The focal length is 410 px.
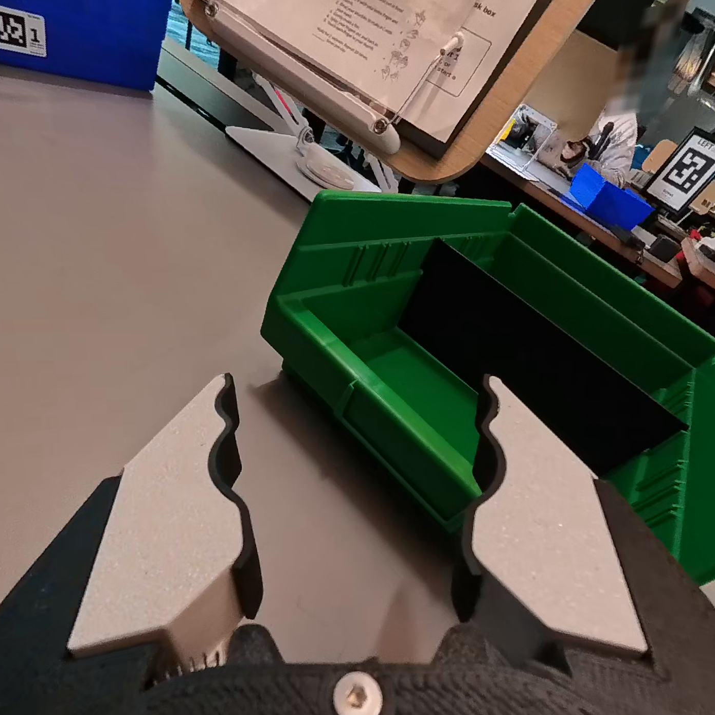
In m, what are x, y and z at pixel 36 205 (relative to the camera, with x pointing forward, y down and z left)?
(0.274, -0.091, 0.201)

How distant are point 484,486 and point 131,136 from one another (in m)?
0.451

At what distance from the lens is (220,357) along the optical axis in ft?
0.788

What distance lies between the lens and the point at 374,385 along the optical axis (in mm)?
192

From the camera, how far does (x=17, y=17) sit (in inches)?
15.32

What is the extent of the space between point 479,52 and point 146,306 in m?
0.329

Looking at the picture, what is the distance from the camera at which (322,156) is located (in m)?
0.583

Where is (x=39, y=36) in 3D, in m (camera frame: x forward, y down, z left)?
(0.408, -0.277, 0.281)

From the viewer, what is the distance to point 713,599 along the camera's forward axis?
0.259 meters

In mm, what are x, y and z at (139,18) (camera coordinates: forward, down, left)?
(456, -325, 214)

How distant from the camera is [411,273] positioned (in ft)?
0.993

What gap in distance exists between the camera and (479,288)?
29.3cm

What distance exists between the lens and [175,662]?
58mm

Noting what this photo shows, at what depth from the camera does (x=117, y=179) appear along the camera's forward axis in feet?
1.114
